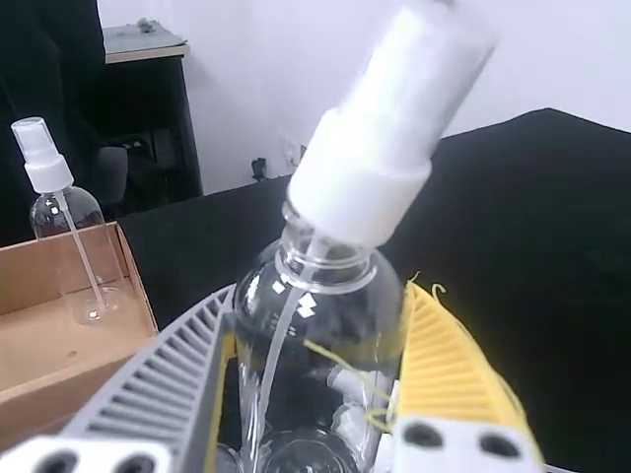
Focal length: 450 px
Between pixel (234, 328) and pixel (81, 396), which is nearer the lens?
Pixel (234, 328).
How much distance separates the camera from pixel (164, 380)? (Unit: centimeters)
9.1cm.
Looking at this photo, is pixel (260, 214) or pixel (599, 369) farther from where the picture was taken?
Pixel (260, 214).
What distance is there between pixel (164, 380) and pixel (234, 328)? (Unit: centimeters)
2.8cm.
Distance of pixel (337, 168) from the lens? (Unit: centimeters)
8.6cm.
